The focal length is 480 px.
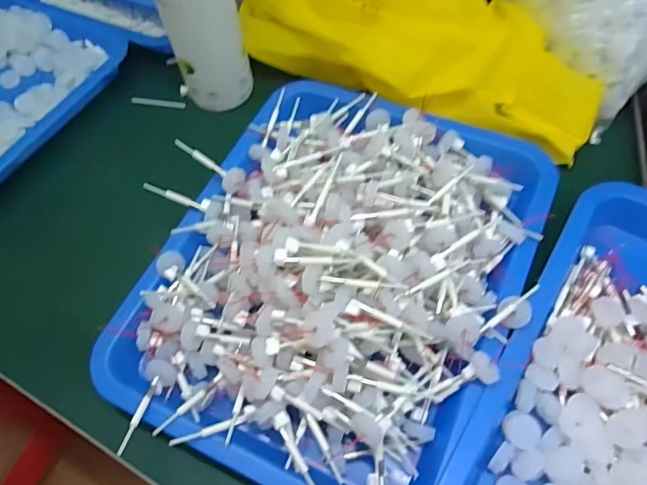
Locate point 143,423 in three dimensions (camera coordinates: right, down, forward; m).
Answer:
(-0.119, 0.120, 0.311)

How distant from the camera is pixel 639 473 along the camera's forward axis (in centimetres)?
28.2

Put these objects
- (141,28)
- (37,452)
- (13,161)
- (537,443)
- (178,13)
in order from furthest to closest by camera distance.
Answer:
(37,452)
(141,28)
(13,161)
(178,13)
(537,443)

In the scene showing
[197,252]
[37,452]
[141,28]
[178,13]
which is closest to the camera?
[197,252]

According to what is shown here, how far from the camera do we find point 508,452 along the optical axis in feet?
1.000

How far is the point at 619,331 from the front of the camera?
0.341 m

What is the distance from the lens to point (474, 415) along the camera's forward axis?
0.996 feet

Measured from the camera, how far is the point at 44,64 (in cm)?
54.6

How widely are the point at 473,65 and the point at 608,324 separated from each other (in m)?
0.247

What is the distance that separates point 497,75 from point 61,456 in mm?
1104

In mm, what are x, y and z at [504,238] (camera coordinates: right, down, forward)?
(135, -3, 364)

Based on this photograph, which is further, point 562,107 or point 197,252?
point 562,107

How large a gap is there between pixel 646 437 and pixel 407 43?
34.9 cm

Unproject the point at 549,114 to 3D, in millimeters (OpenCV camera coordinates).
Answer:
(198, -111, 435)

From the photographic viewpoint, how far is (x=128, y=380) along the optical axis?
1.161 ft

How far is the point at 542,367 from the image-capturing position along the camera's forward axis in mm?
323

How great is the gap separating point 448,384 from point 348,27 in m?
0.312

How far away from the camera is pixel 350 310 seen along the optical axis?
31.5 cm

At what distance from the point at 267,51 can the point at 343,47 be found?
0.325 ft

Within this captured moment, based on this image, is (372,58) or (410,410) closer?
(410,410)

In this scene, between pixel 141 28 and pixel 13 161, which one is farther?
pixel 141 28

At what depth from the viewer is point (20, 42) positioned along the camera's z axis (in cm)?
55.7

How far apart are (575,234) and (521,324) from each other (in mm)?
90
